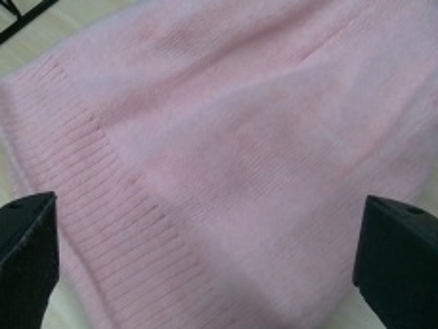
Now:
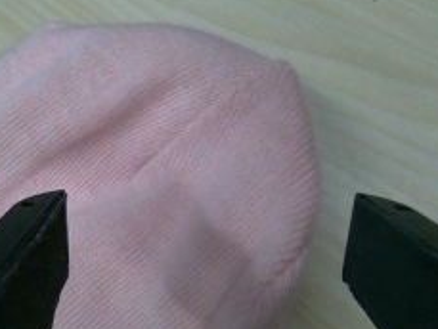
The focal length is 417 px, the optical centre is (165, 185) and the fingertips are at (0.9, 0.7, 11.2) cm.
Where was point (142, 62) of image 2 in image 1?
out of view
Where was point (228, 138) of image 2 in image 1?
[384, 28]
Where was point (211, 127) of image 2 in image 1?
[370, 21]
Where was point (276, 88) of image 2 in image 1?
out of view
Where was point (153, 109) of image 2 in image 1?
[322, 11]
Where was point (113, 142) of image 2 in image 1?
[285, 37]
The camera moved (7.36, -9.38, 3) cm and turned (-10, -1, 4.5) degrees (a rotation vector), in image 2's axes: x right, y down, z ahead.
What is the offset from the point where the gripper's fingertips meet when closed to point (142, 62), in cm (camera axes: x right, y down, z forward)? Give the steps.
Same point in image 1: out of view, so can't triangulate
Estimated depth ≈ 14.3 cm
Right of the camera = (x - centre x) · depth / focal length = (142 - 165) · 14.3 / 417 = -0.8 cm
Down from the camera = (y - centre y) · depth / focal length = (62 - 185) · 14.3 / 417 = -4.2 cm
From the fingertips = (right, down, depth) - fingertips = (-0.8, -4.2, 14.3) - (0.9, 0.7, 11.2) = (-1.7, -4.9, 3.1) cm
Is that point where the fingertips would close? no
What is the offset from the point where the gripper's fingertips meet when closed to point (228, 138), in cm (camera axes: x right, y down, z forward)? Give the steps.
Same point in image 1: (384, 28)
Lens distortion: small
Corrected for the turn = (384, 28) rotated by (10, 1, -4.5) degrees = (397, -84)
Parallax in y = -84 - 138 = -222 px
Pixels from centre = -84 - 185 = -269 px
Depth = (focal length · move down - pixels from centre · move ahead) / parallax = (417 · (-9.38) - (-269) · 3) / (-222) = (-3911.46 - (-807)) / (-222) = -3104.46 / (-222) = 14.0 cm
Right of the camera = (x - centre x) · depth / focal length = (228 - 165) · 14.0 / 417 = 2.1 cm
Down from the camera = (y - centre y) · depth / focal length = (138 - 185) · 14.0 / 417 = -1.6 cm
From the fingertips = (right, down, depth) - fingertips = (2.1, -1.6, 14.0) - (0.9, 0.7, 11.2) = (1.2, -2.3, 2.8) cm
Is that point where the fingertips would close? no
